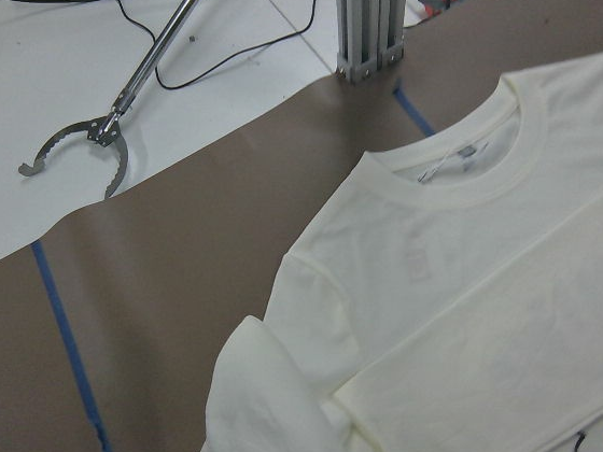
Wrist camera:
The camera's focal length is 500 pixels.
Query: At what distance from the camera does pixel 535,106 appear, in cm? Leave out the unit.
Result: 50.7
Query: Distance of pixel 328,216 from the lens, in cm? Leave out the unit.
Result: 47.8
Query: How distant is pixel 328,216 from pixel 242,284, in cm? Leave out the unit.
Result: 10.4
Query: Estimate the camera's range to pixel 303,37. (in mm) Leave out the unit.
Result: 730
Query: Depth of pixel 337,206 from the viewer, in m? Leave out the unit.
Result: 0.482
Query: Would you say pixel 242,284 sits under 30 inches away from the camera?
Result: yes
